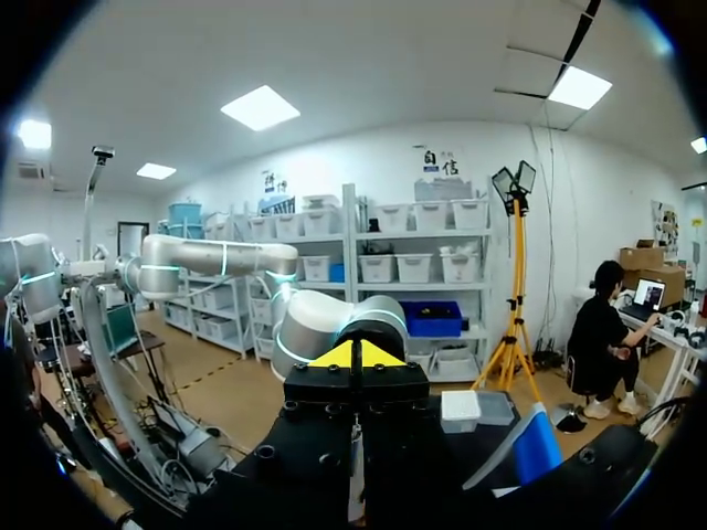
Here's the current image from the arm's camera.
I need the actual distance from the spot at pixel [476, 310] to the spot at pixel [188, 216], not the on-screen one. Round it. roughly 4.0 meters
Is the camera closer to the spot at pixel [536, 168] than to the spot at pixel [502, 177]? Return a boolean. false
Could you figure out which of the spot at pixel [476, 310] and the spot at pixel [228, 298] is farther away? the spot at pixel [228, 298]
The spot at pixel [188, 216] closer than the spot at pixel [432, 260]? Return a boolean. false
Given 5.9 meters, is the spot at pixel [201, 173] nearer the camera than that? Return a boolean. true
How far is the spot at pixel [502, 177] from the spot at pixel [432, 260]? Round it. roughly 0.9 meters
